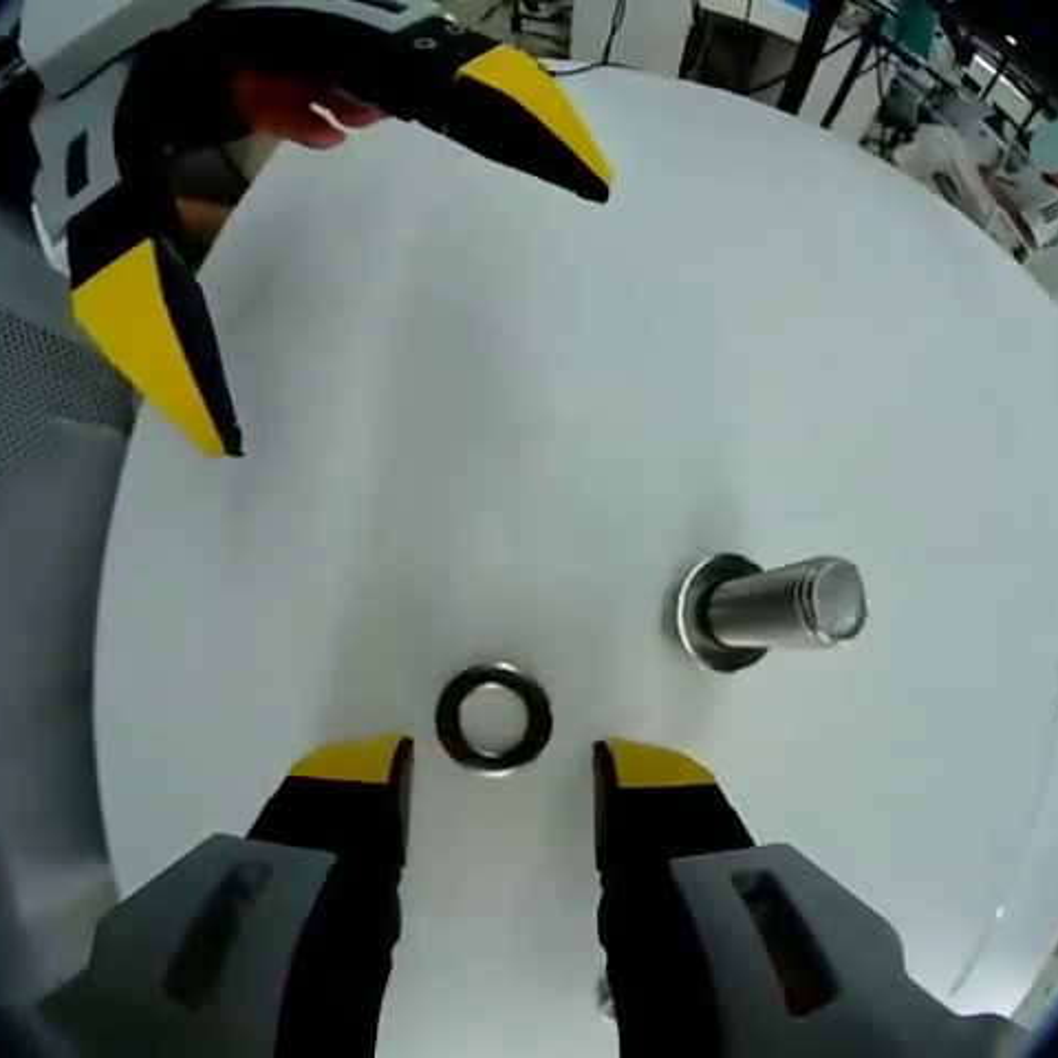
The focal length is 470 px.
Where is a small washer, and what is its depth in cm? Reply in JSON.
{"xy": [499, 673], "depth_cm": 13.6}
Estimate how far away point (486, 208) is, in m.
0.175
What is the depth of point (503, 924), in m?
0.119
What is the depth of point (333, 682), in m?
0.139
